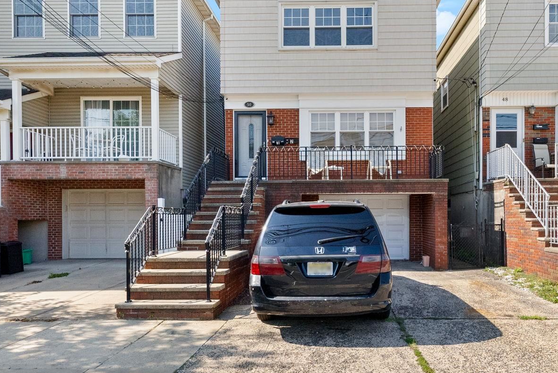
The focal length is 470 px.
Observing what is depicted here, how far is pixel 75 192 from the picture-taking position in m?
16.0

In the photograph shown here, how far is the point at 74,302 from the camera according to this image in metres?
8.81

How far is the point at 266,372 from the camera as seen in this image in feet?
15.9

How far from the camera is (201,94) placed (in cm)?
1838

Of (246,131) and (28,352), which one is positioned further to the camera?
(246,131)

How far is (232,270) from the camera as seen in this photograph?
7.98m

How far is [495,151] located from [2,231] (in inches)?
552

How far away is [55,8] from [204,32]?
4952 mm

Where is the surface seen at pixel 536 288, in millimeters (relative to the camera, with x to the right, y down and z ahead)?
(4892, 1930, 8379)

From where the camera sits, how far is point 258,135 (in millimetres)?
15126

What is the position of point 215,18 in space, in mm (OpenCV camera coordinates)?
(-2324, -6305, 18834)

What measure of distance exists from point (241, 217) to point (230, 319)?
316 centimetres

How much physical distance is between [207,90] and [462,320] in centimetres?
1458

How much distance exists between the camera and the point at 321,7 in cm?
1496

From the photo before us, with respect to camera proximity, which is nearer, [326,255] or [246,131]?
[326,255]

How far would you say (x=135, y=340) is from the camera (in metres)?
6.21

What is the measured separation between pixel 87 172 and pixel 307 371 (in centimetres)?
1086

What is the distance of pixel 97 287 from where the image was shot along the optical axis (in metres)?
10.2

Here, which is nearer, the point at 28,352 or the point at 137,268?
the point at 28,352

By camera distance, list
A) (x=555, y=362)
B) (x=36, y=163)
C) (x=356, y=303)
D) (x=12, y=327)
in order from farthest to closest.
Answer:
(x=36, y=163), (x=12, y=327), (x=356, y=303), (x=555, y=362)

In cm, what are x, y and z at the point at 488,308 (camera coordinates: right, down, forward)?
(338, 196, 716)

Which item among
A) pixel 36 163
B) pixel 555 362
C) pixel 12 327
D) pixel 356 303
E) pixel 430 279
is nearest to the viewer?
pixel 555 362

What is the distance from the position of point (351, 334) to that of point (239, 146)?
32.4 feet
